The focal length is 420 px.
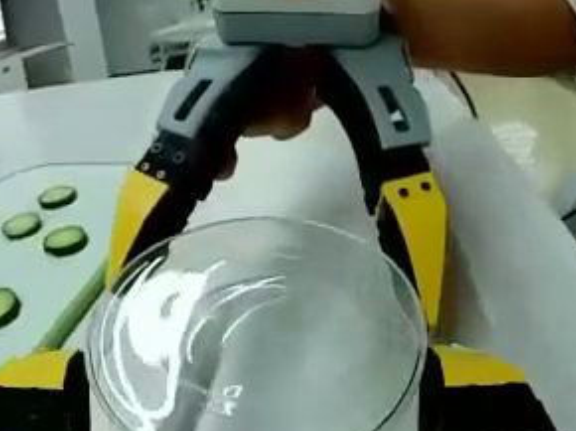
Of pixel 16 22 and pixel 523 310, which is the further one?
pixel 16 22

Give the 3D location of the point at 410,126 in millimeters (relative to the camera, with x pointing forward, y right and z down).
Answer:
(159, 49, -34)

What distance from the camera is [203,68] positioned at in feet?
0.602

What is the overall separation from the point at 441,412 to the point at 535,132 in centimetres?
274.3

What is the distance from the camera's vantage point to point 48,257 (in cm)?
23.5

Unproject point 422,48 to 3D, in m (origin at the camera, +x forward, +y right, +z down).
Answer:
(0.282, 0.101, -0.119)

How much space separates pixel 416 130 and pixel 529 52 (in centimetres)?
21.7

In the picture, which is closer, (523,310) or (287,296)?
(287,296)

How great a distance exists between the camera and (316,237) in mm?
157

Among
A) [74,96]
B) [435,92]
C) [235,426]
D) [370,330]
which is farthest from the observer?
[74,96]

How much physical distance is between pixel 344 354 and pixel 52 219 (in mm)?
244

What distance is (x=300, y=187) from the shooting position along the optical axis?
0.310 m

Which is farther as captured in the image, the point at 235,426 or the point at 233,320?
the point at 233,320

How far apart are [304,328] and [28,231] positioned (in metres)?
0.222

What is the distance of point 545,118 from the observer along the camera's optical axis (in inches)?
96.97

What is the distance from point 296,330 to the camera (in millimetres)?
140

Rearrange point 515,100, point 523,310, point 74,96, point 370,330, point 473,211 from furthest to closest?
point 515,100, point 74,96, point 473,211, point 523,310, point 370,330

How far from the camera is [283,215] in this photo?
0.276m

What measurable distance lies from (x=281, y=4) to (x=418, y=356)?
0.468ft

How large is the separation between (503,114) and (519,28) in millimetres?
2760

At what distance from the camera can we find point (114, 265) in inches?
5.47

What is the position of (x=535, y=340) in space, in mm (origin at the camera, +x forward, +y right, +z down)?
(158, 109, 59)

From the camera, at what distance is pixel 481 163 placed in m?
0.312
